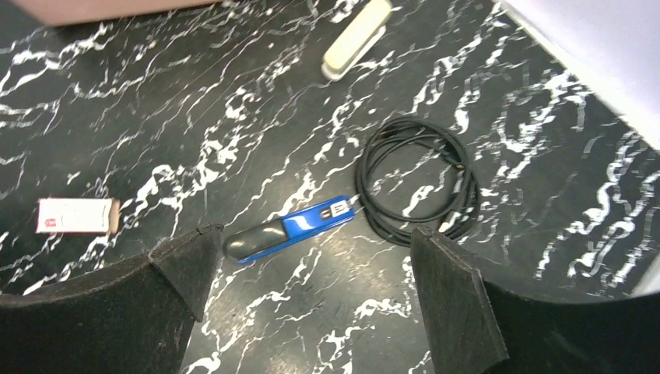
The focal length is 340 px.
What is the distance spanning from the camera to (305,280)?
0.393m

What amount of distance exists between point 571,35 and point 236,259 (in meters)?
0.543

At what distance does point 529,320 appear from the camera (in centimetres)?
6.1

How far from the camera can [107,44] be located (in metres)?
0.412

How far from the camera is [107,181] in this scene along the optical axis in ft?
1.268

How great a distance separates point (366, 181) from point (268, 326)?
203 millimetres

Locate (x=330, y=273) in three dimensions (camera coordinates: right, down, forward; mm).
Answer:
(0, 98, 398)

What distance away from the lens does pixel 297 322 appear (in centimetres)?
38.5

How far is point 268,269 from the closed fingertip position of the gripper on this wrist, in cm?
26.1

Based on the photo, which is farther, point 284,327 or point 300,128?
point 300,128

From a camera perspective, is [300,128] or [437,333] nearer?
[437,333]

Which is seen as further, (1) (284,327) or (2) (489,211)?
(2) (489,211)

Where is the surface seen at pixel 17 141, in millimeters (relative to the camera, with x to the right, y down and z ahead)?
(-359, -56, 383)

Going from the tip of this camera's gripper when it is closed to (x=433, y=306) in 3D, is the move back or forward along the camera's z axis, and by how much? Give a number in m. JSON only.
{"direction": "back", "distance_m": 0.033}

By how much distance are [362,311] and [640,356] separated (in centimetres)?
37.1

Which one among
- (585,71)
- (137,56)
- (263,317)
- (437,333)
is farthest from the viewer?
(585,71)

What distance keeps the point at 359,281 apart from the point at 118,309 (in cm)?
34.3

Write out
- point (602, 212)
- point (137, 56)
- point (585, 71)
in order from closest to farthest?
point (137, 56) < point (602, 212) < point (585, 71)

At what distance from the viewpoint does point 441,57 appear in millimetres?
460

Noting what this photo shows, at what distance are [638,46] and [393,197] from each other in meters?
0.367

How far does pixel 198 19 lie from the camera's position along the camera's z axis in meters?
0.429

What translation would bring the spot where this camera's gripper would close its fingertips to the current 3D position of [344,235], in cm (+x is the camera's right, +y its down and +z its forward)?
(2.4, 3.7, 25.7)

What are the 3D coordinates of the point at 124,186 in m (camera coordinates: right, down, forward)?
(-0.238, -0.004, 0.388)

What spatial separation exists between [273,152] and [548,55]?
41.4 centimetres

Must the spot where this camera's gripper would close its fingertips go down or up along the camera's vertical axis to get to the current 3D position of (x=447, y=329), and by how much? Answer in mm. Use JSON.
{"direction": "down", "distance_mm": 25}

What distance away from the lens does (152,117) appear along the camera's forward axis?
0.404 metres

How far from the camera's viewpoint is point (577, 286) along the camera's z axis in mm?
428
